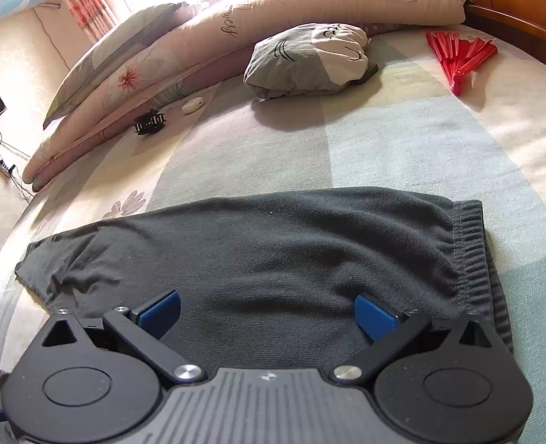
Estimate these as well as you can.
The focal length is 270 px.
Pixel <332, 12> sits 0.462m from the camera.
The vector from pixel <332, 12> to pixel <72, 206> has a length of 0.734m.
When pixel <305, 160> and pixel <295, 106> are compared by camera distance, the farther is pixel <295, 106>.
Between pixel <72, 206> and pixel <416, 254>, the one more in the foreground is pixel <416, 254>.
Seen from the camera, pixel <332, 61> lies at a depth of 0.320m.
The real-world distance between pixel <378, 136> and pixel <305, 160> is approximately 0.081m.
